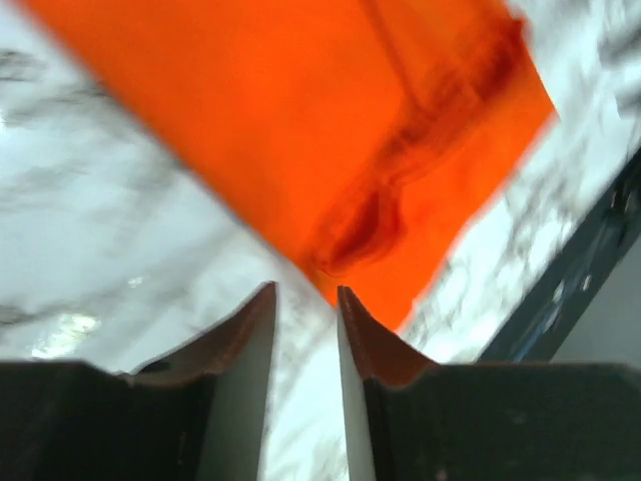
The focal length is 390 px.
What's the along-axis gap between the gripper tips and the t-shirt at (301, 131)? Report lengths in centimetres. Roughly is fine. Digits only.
8
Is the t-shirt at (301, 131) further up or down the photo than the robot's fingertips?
up
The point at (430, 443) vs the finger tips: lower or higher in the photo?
lower
